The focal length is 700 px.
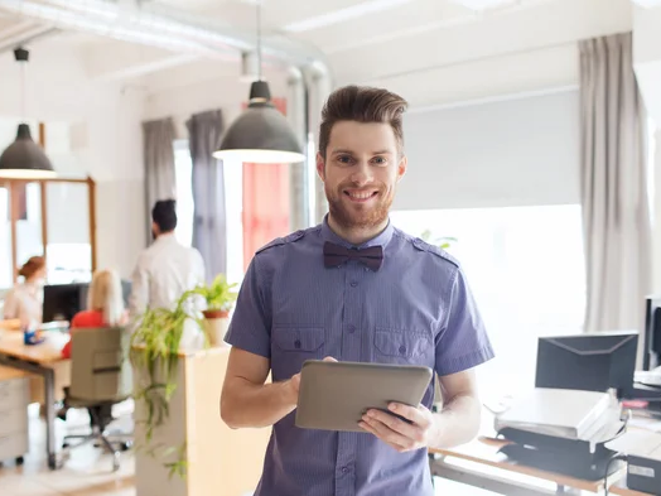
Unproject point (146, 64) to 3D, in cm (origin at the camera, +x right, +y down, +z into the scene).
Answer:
(-188, -187, 706)

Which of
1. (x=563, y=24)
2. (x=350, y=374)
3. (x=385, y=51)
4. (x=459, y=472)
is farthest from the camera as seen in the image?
(x=385, y=51)

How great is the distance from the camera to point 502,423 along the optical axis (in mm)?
2480

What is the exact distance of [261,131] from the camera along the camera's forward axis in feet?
13.1

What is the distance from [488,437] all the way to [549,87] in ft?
10.8

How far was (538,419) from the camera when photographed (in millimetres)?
2413

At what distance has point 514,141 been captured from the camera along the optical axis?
5.35m

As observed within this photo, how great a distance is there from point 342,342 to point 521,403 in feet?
4.34

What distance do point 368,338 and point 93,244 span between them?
740cm

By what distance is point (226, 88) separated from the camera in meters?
7.36

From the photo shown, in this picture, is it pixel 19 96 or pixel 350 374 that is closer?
pixel 350 374

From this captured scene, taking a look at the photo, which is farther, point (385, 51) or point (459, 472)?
point (385, 51)

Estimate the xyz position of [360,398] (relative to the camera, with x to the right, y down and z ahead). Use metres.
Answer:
(0.06, 0.28, 1.32)

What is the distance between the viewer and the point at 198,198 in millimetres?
7569

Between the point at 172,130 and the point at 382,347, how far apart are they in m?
6.91

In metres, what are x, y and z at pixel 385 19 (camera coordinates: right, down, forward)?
(0.45, -1.87, 5.71)

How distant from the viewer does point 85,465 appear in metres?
4.93

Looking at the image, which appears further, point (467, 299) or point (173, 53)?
point (173, 53)

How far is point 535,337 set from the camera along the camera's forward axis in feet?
18.7

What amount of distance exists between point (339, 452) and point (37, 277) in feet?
16.5

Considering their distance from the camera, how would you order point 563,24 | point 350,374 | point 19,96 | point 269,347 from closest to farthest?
point 350,374
point 269,347
point 563,24
point 19,96

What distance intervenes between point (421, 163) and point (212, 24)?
206cm

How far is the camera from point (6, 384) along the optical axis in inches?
189
